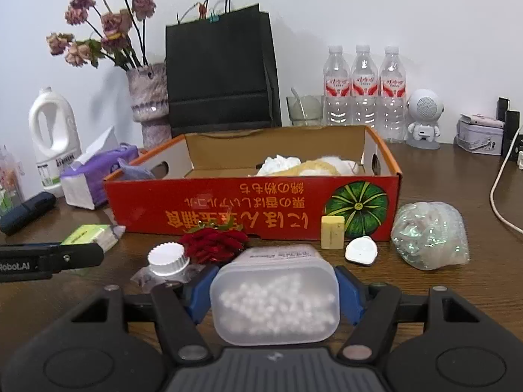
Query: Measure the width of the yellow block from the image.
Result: 2.1 cm
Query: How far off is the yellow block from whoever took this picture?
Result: 24.8 cm
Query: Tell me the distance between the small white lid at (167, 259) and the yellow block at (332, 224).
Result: 15.4 cm
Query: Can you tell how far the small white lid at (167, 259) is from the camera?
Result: 23.9 cm
